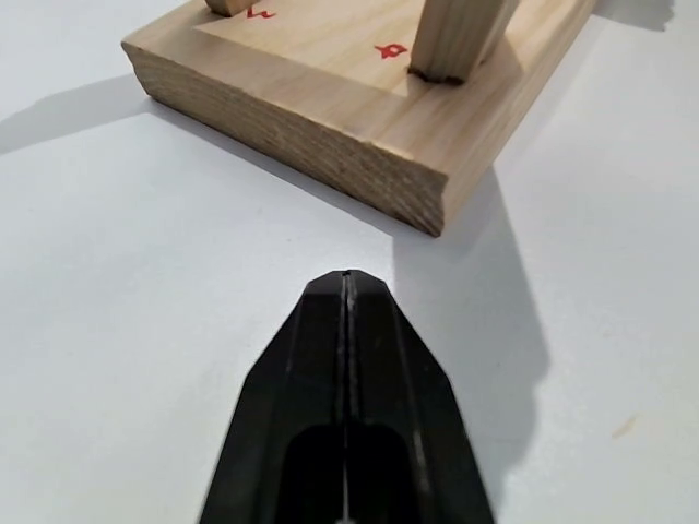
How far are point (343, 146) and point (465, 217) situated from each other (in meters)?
0.049

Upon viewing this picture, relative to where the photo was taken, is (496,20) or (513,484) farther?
(496,20)

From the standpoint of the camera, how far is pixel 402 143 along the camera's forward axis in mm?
101

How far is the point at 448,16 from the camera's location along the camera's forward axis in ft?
0.326

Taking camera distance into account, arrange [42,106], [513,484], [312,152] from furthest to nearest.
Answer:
1. [42,106]
2. [312,152]
3. [513,484]

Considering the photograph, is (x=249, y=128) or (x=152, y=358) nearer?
(x=152, y=358)

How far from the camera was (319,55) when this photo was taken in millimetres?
130

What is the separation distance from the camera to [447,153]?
0.098m

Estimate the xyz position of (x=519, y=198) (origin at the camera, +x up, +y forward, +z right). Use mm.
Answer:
(27, 119, 62)

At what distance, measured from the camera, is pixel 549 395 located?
0.278ft

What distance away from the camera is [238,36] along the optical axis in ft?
0.461

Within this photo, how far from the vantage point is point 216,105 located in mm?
135

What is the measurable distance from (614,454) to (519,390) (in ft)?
0.077

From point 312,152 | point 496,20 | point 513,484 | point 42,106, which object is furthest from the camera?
point 42,106

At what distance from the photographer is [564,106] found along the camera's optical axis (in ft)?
0.470

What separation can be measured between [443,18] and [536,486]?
0.128 metres

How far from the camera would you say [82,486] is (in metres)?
0.079

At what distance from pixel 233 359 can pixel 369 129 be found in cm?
8.2

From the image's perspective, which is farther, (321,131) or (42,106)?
(42,106)

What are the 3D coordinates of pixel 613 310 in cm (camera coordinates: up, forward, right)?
(-1.1, 9.6, 7.7)

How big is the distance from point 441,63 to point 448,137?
0.099 feet

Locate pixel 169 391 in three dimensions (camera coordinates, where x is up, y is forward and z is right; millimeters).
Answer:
(-33, 91, -49)
